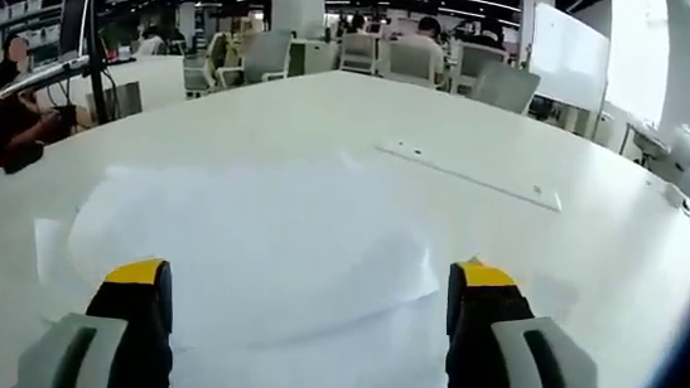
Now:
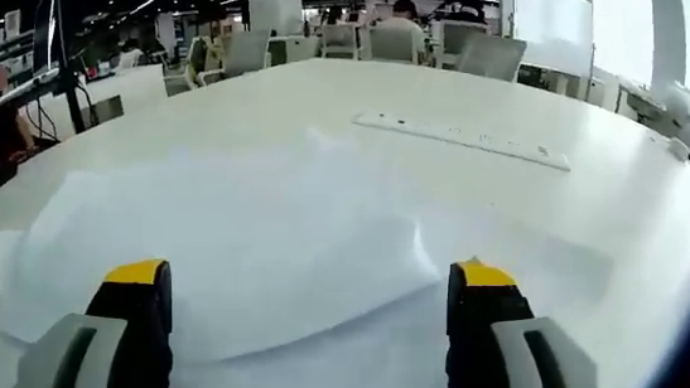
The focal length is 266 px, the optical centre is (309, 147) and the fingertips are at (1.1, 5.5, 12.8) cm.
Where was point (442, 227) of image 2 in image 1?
[445, 251]
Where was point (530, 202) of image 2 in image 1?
[522, 237]
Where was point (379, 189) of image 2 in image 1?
[396, 214]
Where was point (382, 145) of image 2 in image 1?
[399, 172]
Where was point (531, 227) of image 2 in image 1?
[523, 262]
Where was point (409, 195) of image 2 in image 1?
[421, 222]
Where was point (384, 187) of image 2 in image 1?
[400, 212]
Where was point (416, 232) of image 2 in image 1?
[426, 253]
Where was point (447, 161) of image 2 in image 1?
[455, 194]
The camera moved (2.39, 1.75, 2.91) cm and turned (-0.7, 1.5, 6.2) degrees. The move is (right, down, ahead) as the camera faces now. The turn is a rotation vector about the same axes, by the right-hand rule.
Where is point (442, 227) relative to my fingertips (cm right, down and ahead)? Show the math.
Same point in image 1: (445, 251)
Lens distortion: too large to triangulate
Depth ≈ 15.5 cm
Right of the camera ≈ 8.8 cm
Down from the camera ≈ 5.3 cm
Offset = (right, down, depth) − fingertips = (8.8, 5.3, 15.5) − (1.1, 5.5, 12.8) = (7.7, -0.2, 2.7) cm
Between the fingers? no
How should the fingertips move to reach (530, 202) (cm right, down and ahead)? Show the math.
Same point in image 1: (522, 237)
Lens distortion: too large to triangulate
Depth ≈ 16.2 cm
Right of the camera ≈ 18.5 cm
Down from the camera ≈ 4.6 cm
Offset = (right, down, depth) − fingertips = (18.5, 4.6, 16.2) − (1.1, 5.5, 12.8) = (17.4, -0.9, 3.4) cm
Between the fingers? no
